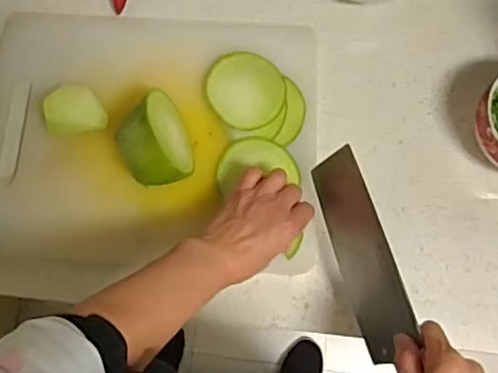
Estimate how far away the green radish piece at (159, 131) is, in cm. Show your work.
Endpoints: (146, 93), (178, 181)
Physical size: about 9.5 cm
Apparent size = sqrt((178 - 146)^2 + (181 - 93)^2) = 94 px
Focal length: about 560 px
Depth = focal length * physical size / apparent size = 560 * 9.5 / 94 = 56.6 cm
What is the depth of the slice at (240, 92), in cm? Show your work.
Endpoints: (204, 92), (286, 92)
Physical size: about 9.0 cm
Apparent size = 286 - 204 = 82 px
Depth = focal length * physical size / apparent size = 560 * 9.0 / 82 = 61.5 cm
